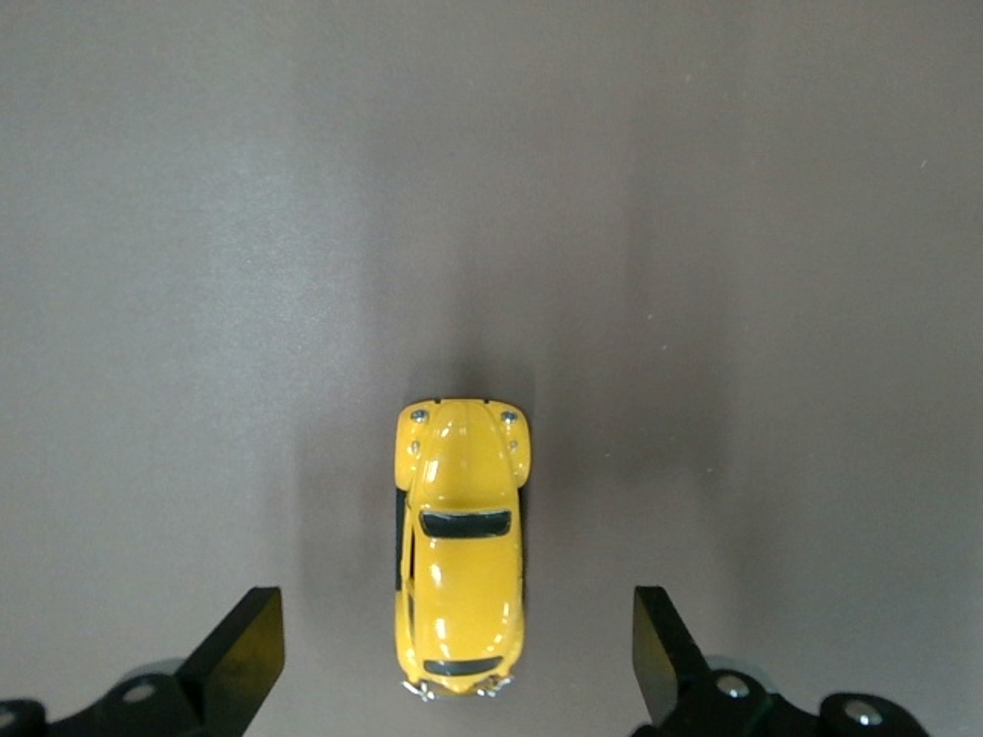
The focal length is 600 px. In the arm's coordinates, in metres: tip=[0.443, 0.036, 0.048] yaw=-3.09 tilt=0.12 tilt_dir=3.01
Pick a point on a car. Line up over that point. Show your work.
Car: at (460, 551)
Where the gripper would land: (453, 558)
Gap right in the image ≈ 0.002 m
Gap up in the image ≈ 0.002 m
Image right, in the arm's axes = (cos(yaw), sin(yaw)) = (cos(-3.09), sin(-3.09)) = (-0.999, -0.052)
Image up, in the arm's axes = (-sin(yaw), cos(yaw)) = (0.052, -0.999)
Move = gap right · image right + gap up · image up = 0.002 · (-0.999, -0.052) + 0.002 · (0.052, -0.999) = (-0.002, -0.002) m
Goal = tip + move = (0.443, 0.036) + (-0.002, -0.002) = (0.441, 0.034) m
Length of the move = √((-0.002)² + (-0.002)²) = 0.003 m
Lined up to begin with (within 0.02 m)? 0.003 < 0.02, so yes
